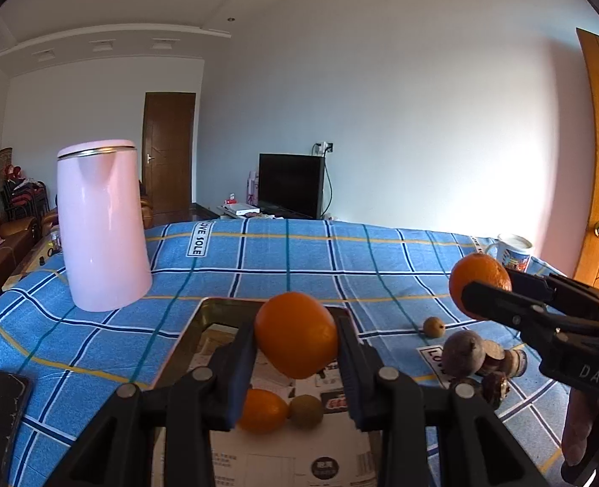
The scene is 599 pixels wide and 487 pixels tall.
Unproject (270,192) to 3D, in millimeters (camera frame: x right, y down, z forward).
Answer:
(-244, -424, 2122)

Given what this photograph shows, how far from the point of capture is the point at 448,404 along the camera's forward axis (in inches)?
2.38

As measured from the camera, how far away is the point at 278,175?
2.00 m

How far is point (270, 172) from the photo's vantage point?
206.8 cm

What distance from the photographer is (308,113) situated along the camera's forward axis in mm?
1870

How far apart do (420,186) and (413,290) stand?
1.11 meters

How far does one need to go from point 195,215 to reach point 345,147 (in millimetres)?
2895

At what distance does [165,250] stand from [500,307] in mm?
459

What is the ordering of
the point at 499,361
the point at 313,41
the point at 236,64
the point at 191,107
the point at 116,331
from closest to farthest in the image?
the point at 499,361, the point at 116,331, the point at 313,41, the point at 236,64, the point at 191,107

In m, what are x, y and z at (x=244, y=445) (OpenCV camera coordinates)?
(-0.038, 0.141, 0.138)

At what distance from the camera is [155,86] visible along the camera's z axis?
308.9 centimetres

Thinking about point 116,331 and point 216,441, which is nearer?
point 216,441

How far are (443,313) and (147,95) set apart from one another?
453.0 cm

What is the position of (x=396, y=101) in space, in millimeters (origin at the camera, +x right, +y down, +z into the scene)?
(571, -842, 1289)

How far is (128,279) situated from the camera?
0.29 metres

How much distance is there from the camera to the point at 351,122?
62.11 inches

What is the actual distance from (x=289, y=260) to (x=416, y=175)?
3.871ft

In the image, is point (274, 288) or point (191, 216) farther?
point (191, 216)

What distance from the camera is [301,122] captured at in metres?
1.95

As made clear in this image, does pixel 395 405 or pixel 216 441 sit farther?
pixel 216 441

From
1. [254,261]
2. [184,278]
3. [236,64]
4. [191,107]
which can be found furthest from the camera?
[191,107]

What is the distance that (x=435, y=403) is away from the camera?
0.204 ft

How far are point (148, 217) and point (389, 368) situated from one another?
11.058 feet
